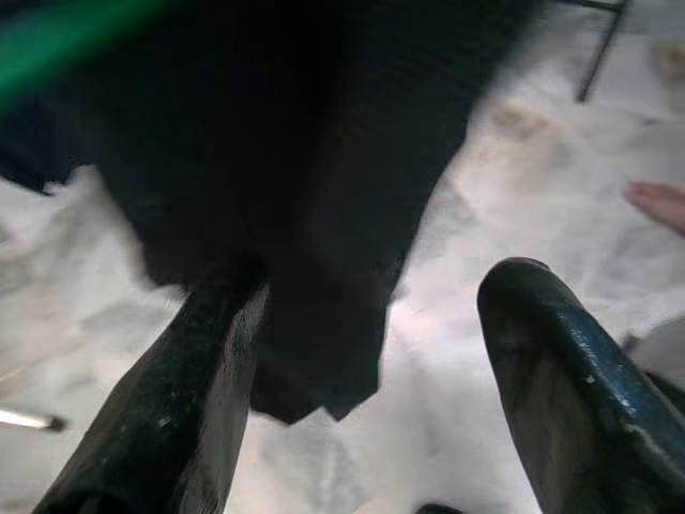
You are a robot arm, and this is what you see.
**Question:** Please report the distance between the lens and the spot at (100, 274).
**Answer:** 87.8 centimetres.

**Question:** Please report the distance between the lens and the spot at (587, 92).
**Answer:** 91.1 centimetres.

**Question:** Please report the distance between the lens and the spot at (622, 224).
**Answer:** 83.0 centimetres.

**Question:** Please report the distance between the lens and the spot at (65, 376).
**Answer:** 81.8 centimetres.

